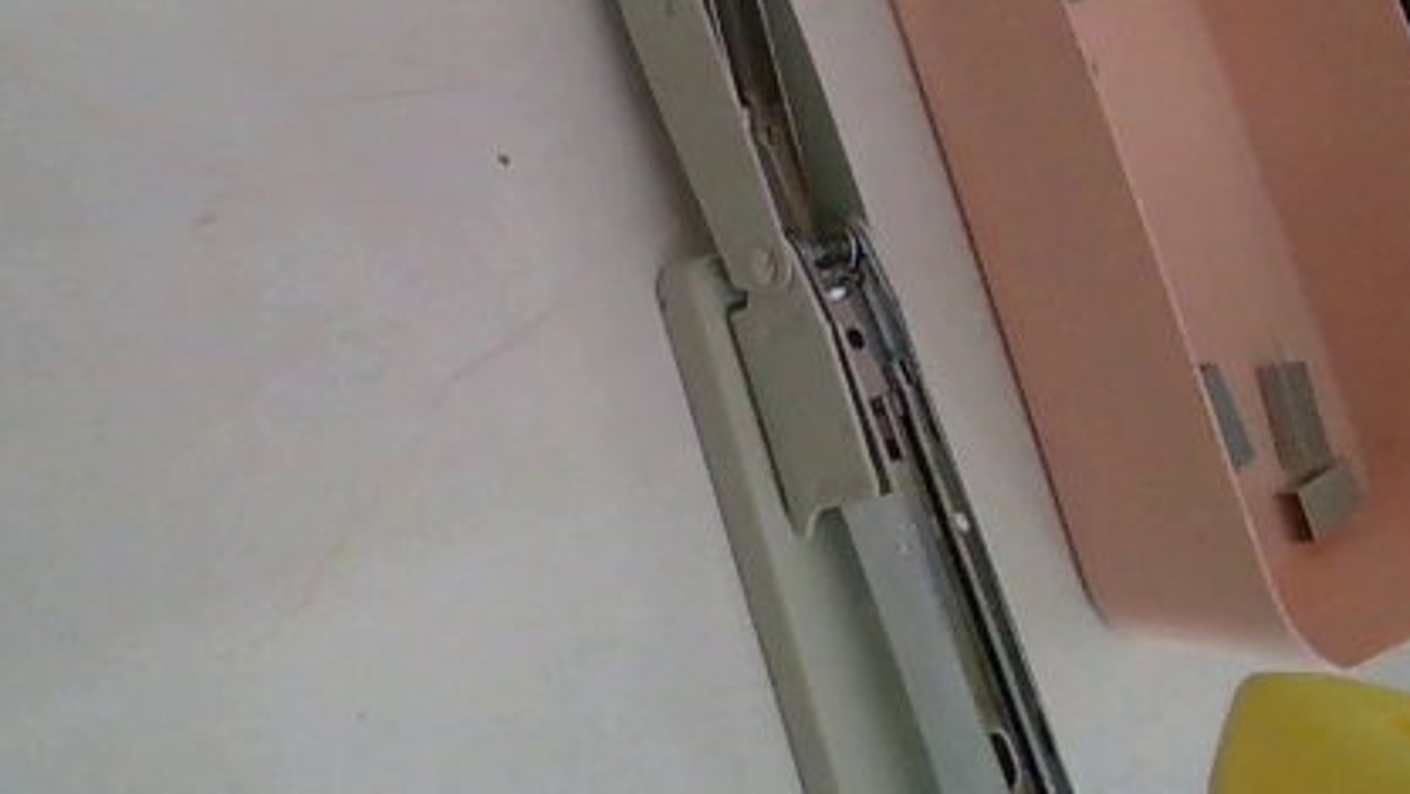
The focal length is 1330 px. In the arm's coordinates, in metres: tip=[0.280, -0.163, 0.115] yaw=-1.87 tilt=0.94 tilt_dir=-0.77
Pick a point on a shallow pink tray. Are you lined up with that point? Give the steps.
Shallow pink tray: at (1198, 150)
Where the gripper would land if it went straight down: (168, 746)
Gap right in the picture ≈ 0.244 m
Gap up in the picture ≈ 0.139 m
Picture right, in the arm's axes = (cos(yaw), sin(yaw)) = (cos(-1.87), sin(-1.87)) = (-0.295, -0.956)
Picture up, in the arm's axes = (-sin(yaw), cos(yaw)) = (0.956, -0.295)
Move = gap right · picture right + gap up · picture up = 0.244 · (-0.295, -0.956) + 0.139 · (0.956, -0.295) = (0.061, -0.274) m
New position = tip + move = (0.280, -0.163) + (0.061, -0.274) = (0.341, -0.437) m
Distance to move = √(0.061² + (-0.274)²) = 0.281 m
Lined up (within 0.02 m)? 0.281 ≥ 0.02, so no
